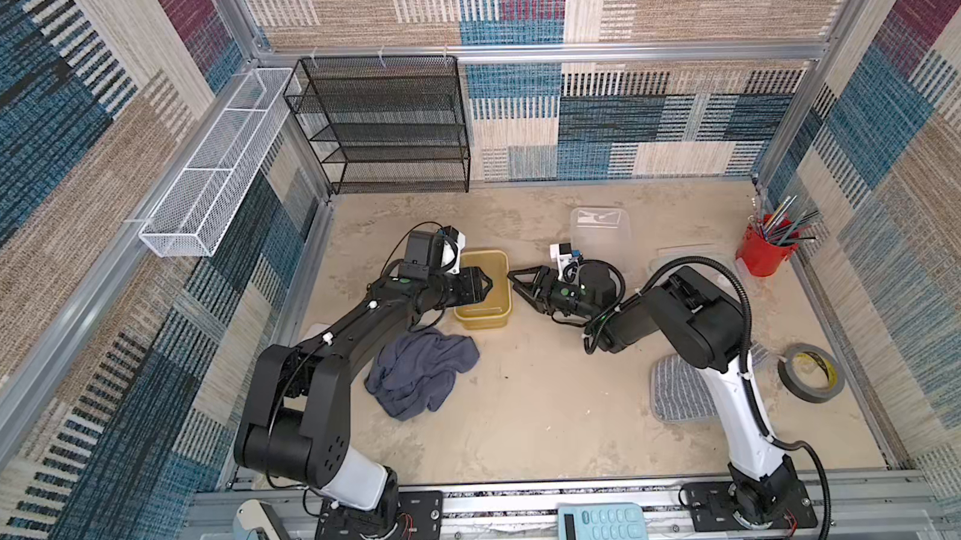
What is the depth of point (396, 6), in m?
0.89
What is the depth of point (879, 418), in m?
0.88
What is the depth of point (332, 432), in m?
0.46
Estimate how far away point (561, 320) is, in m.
0.92
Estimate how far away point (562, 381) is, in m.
0.89
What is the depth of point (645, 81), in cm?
105.0
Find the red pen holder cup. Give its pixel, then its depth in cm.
(761, 257), 101.1 cm
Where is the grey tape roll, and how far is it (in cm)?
(787, 377), 86.9 cm
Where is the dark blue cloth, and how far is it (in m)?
(414, 368), 0.865 m
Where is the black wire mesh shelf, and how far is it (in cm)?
(375, 123), 111.4 cm
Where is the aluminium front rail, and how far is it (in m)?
(519, 515), 0.768 m
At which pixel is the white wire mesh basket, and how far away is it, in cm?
(201, 200), 73.9 cm
